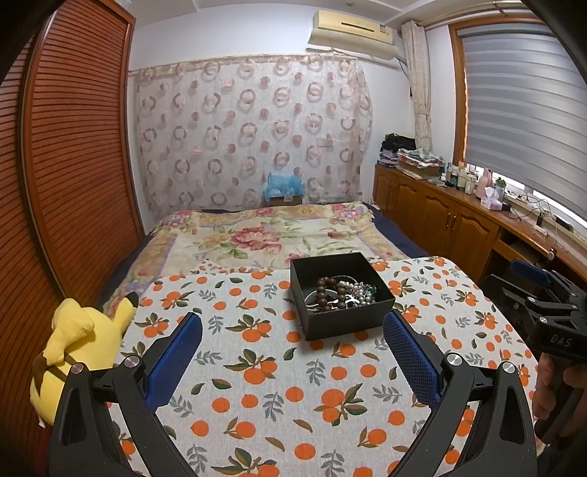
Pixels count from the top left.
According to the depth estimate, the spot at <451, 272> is 16.7 inches from the camera.
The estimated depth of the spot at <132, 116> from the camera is 57.2 inches.
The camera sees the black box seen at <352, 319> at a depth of 11.3 inches.
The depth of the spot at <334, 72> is 64.6 inches.
